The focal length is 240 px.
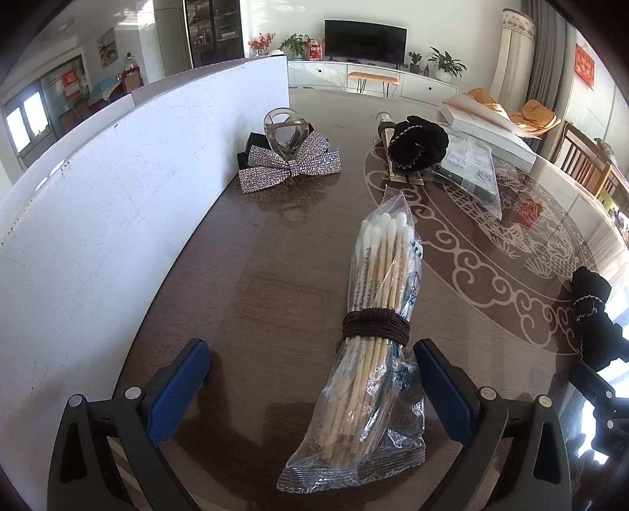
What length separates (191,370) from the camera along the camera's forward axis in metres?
0.089

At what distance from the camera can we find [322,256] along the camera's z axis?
151 millimetres

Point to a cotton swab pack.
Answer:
(374, 334)

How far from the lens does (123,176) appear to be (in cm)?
8.7

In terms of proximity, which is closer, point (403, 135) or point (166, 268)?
point (166, 268)

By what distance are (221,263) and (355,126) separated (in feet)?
0.867

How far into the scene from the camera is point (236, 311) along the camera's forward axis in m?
0.129

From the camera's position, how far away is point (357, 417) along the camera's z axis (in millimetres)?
74

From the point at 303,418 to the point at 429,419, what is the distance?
2.44 inches

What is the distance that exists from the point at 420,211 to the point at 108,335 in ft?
0.752

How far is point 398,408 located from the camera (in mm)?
81

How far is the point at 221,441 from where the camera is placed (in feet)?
0.292

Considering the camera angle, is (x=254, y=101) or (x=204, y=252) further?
(x=254, y=101)

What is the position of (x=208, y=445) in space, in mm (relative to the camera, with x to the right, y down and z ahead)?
(-47, 83, 87)

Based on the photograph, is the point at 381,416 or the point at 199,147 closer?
the point at 381,416

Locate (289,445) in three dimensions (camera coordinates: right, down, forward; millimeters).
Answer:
(-8, 78, 89)

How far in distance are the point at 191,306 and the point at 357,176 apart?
0.173 m

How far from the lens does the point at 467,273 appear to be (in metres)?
0.141
